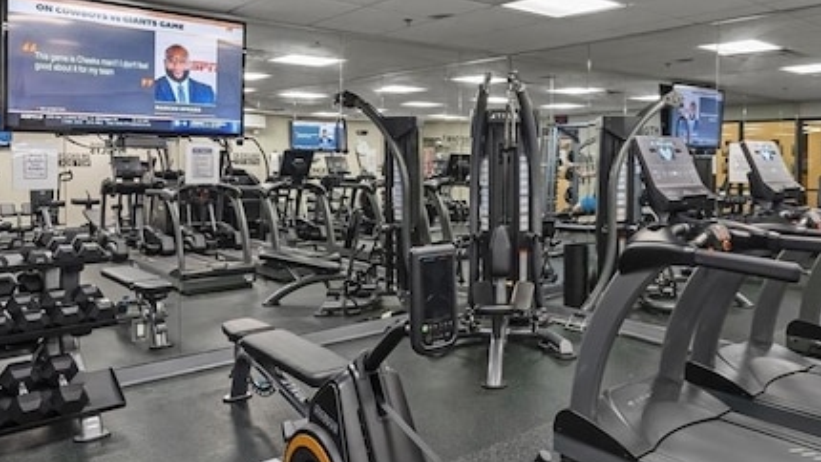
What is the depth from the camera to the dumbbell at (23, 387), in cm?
286.3
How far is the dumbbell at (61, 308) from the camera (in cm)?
308.4
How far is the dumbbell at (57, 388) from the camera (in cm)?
294.9
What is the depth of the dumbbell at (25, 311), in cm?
299.3
